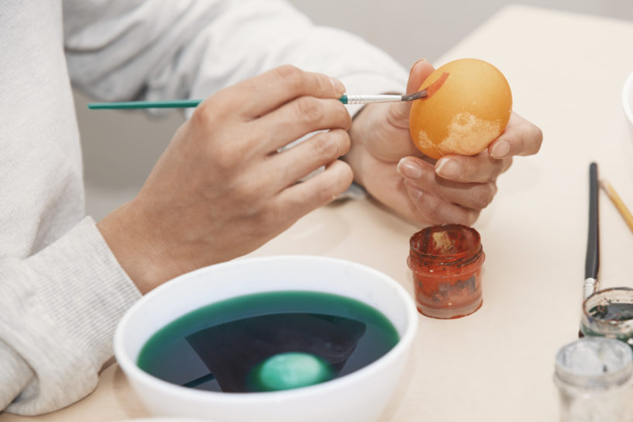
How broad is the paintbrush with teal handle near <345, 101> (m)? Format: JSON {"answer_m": 0.005}
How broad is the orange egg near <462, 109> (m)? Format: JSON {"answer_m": 0.047}
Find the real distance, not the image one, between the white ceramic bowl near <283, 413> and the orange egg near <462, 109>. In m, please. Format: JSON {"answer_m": 0.215}
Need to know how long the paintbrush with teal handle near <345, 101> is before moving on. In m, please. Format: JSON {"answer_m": 0.181}
